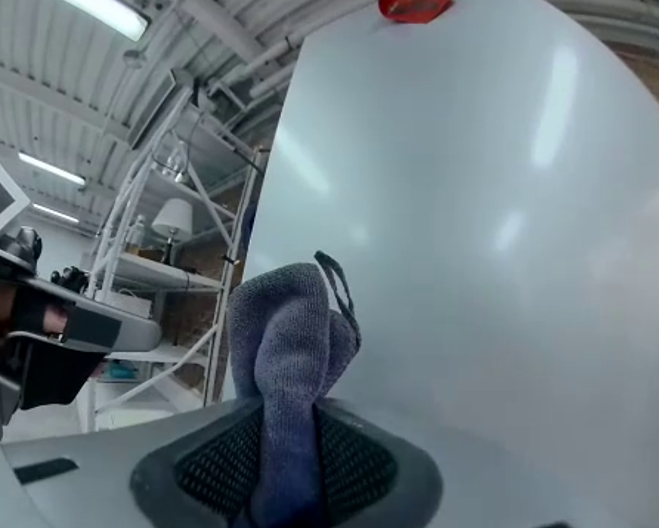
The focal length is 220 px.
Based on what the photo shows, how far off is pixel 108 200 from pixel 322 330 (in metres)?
5.417

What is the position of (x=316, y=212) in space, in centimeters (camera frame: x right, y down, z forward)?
(-1.2, -5.3, 22.7)

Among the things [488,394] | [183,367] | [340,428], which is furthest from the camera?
[183,367]

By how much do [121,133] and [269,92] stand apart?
206.5 cm

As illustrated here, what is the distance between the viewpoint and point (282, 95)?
159.6cm

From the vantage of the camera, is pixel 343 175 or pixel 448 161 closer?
pixel 448 161

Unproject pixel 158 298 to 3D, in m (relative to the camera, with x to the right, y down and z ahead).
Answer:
(-1.438, 0.266, 1.546)

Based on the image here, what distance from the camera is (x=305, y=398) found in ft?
0.284

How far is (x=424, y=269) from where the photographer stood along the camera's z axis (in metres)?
0.161

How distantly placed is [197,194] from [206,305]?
27.20 inches

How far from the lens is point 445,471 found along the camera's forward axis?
0.338 ft

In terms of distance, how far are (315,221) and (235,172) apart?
1.507m

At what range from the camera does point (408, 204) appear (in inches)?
7.28

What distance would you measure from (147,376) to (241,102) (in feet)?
7.999

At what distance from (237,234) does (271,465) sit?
1.241 meters

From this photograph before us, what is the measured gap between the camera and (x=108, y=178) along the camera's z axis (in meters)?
2.650

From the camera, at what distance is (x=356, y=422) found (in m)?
0.074

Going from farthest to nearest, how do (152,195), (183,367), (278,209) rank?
(183,367)
(152,195)
(278,209)

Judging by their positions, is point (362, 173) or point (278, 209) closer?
point (362, 173)

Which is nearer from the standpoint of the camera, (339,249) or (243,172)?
(339,249)

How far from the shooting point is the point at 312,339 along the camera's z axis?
0.322ft

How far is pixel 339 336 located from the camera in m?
0.108

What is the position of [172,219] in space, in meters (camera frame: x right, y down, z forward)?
(-0.730, -0.227, 0.893)
